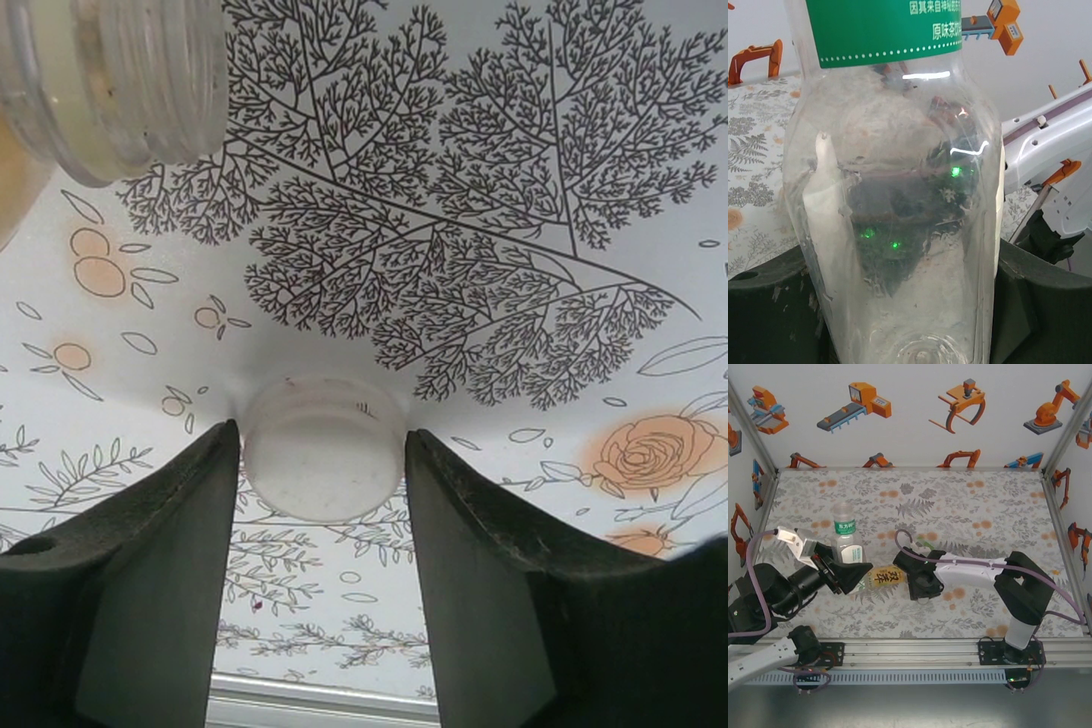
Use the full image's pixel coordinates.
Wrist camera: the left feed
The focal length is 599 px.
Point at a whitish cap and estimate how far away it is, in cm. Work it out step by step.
Location: (321, 462)
Edges: (324, 373), (324, 522)
Size in the image = 522 − 373 = 149 px
Physical size ≈ 3.6 cm
Depth = focal length × physical size ÷ size in the image = 599 × 3.6 ÷ 149 = 14.5 cm
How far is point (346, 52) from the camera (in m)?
0.103
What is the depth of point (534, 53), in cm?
10.2
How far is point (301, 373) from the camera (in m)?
0.142
